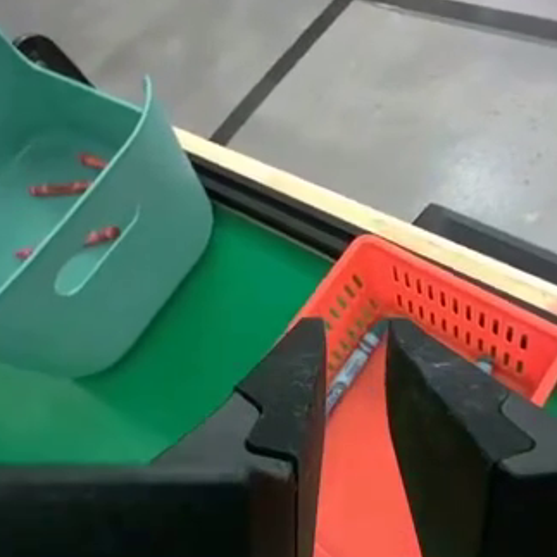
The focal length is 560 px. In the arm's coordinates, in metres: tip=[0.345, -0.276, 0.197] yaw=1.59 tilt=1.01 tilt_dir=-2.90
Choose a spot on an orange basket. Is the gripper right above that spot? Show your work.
Orange basket: at (456, 321)
Where the gripper would land: (473, 518)
Gap right in the image ≈ 0.009 m, ignoring height (the point only appears left of the landing spot because of the viewpoint)
Gap up in the image ≈ 0.083 m
Image right, in the arm's axes = (cos(yaw), sin(yaw)) = (cos(1.59), sin(1.59)) = (-0.019, 1.000)
Image up, in the arm's axes = (-sin(yaw), cos(yaw)) = (-1.000, -0.019)
Move = gap right * image right + gap up * image up = 0.009 * (-0.019, 1.000) + 0.083 * (-1.000, -0.019) = (-0.083, 0.007) m
Target = tip + move = (0.345, -0.276) + (-0.083, 0.007) = (0.262, -0.269) m
Distance to move = sqrt((-0.083)^2 + 0.007^2) = 0.083 m
Lined up (within 0.02 m)? 0.083 >= 0.02, so no
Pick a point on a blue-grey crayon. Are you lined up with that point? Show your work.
Blue-grey crayon: at (357, 359)
Where the gripper would land: (473, 518)
Gap right in the image ≈ -0.046 m
Gap up in the image ≈ 0.079 m
Image right, in the arm's axes = (cos(yaw), sin(yaw)) = (cos(1.59), sin(1.59)) = (-0.019, 1.000)
Image up, in the arm's axes = (-sin(yaw), cos(yaw)) = (-1.000, -0.019)
Move = gap right * image right + gap up * image up = -0.046 * (-0.019, 1.000) + 0.079 * (-1.000, -0.019) = (-0.078, -0.048) m
Target = tip + move = (0.345, -0.276) + (-0.078, -0.048) = (0.267, -0.324) m
Distance to move = sqrt((-0.078)^2 + (-0.048)^2) = 0.092 m
Lined up (within 0.02 m)? 0.092 >= 0.02, so no
